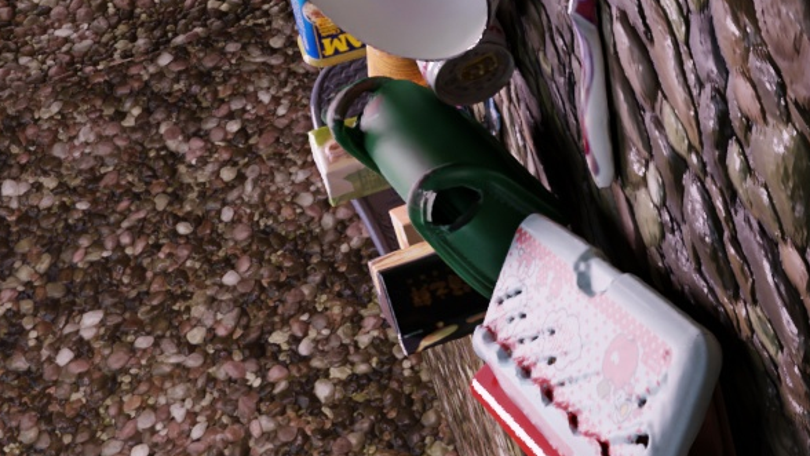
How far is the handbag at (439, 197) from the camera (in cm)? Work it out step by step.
Edges: (341, 89), (508, 250)
Real span ≈ 13.2 cm
Span in the image = √((508 − 341)² + (250 − 89)²) = 232 px
Focal length ≈ 1260 px
Distance from the camera = focal length × real span ÷ span in the image = 1260 × 13.2 ÷ 232 = 71.7 cm
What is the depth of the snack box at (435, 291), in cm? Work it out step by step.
Edges: (411, 246), (445, 342)
Real span ≈ 6.5 cm
Span in the image = √((445 − 411)² + (342 − 246)²) = 102 px
Distance from the camera = focal length × real span ÷ span in the image = 1260 × 6.5 ÷ 102 = 80.3 cm
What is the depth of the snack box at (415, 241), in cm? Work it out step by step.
Edges: (388, 212), (476, 319)
Real span ≈ 11.2 cm
Span in the image = √((476 − 388)² + (319 − 212)²) = 139 px
Distance from the camera = focal length × real span ÷ span in the image = 1260 × 11.2 ÷ 139 = 101.5 cm
